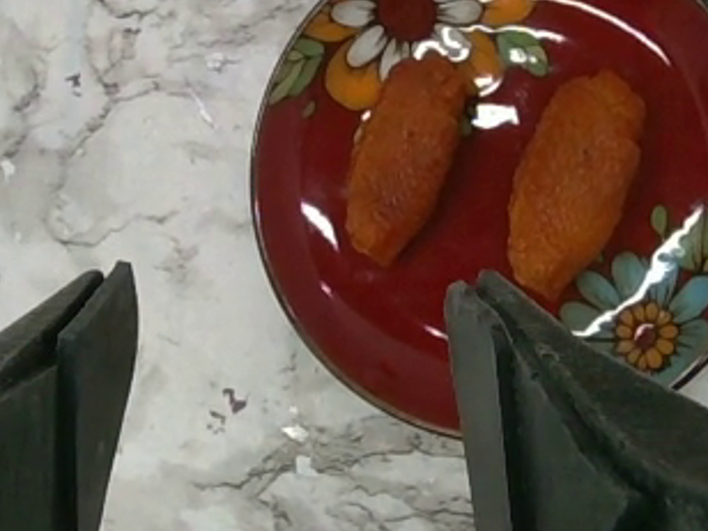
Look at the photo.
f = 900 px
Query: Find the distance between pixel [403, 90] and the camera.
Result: 28.0 centimeters
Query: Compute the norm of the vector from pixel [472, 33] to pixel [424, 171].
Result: 4.9 centimeters
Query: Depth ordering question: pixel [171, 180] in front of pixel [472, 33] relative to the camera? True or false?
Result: false
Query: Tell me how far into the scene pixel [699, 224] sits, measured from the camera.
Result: 26.1 centimeters
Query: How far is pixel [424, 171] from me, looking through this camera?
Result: 27.5 centimeters
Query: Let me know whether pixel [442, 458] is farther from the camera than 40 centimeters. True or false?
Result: false
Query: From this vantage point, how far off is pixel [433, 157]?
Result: 27.4 centimeters
